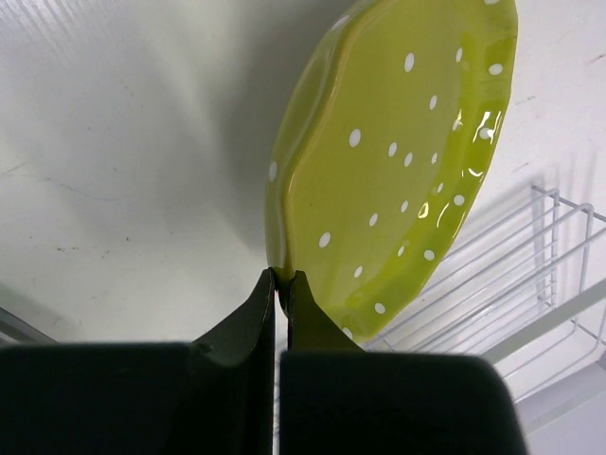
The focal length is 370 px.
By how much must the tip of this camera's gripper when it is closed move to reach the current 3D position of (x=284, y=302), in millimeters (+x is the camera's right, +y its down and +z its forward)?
(1, 3, -45)

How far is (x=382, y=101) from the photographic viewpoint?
187mm

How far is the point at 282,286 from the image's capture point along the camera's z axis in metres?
0.120

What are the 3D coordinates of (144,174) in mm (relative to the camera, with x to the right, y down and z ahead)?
(-85, -30, 199)

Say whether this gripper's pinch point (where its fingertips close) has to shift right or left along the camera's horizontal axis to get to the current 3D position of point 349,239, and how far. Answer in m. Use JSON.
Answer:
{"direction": "right", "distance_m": 0.034}

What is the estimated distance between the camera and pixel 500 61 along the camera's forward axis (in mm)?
215

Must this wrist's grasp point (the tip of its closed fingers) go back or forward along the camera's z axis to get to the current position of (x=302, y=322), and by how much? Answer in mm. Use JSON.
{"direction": "back", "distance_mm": 60}

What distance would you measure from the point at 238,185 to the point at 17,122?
0.109m

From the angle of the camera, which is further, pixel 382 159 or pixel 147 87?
pixel 382 159

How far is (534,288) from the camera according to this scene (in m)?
0.462

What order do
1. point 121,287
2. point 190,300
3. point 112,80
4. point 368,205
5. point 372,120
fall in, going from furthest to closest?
point 190,300
point 121,287
point 368,205
point 372,120
point 112,80

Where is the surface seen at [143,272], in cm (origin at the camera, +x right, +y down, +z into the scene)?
(-10.3, 2.8, 24.0)

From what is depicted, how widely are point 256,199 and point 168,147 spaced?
62 millimetres

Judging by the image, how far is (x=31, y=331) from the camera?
23.9cm

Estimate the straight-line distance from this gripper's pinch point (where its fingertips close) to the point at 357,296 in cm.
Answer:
10.2

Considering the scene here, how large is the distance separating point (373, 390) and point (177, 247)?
0.730 feet

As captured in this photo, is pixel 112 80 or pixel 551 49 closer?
pixel 112 80

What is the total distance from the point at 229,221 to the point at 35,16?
0.135 meters

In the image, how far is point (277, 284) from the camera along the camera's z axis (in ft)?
0.428

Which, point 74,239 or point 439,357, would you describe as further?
point 74,239

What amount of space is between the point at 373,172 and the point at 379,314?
9.4 centimetres

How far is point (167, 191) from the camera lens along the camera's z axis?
8.25 inches

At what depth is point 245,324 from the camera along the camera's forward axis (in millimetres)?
88

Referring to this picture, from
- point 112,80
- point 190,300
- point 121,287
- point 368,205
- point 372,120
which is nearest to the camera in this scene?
point 112,80

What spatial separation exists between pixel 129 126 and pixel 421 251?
0.196m

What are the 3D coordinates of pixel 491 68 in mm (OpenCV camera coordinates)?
(113, -96, 218)

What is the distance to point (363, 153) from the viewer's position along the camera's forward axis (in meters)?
0.196
